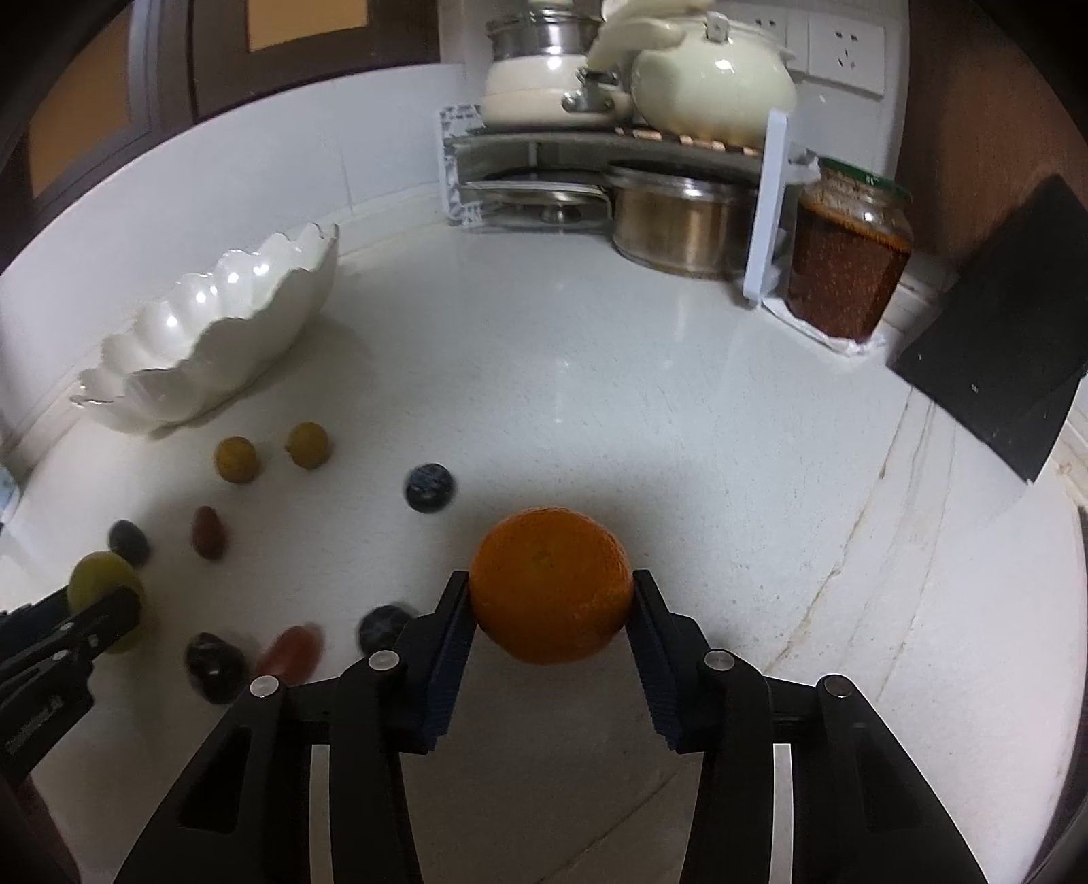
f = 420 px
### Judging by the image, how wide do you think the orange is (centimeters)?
4.0 centimetres

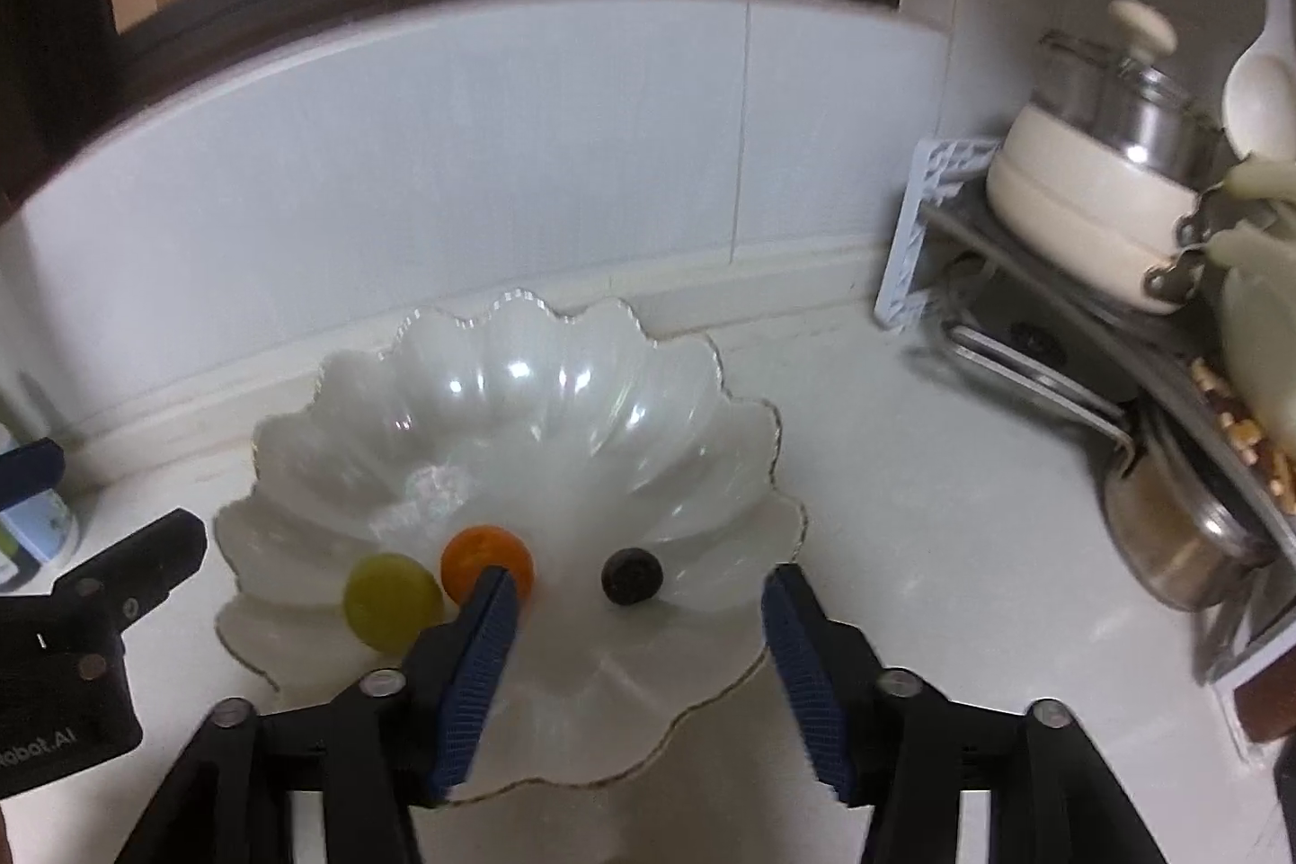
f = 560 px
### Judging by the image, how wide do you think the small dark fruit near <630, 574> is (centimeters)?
2.9 centimetres

